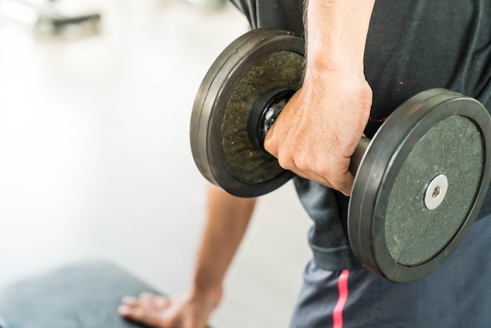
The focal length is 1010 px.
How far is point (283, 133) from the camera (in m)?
1.029
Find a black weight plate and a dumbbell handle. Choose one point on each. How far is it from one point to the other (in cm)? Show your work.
Black weight plate: pixel (235, 107), depth ≈ 108.6 cm
Dumbbell handle: pixel (272, 114), depth ≈ 109.2 cm
Difference in the image plane ≈ 4.0 cm
Depth difference = 109.2 - 108.6 = 0.6 cm
Total distance = √(difference in the image plane² + depth difference²) = √(4.0² + 0.6²) = 4.0 cm
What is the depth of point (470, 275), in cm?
110.6
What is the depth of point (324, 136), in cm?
95.9
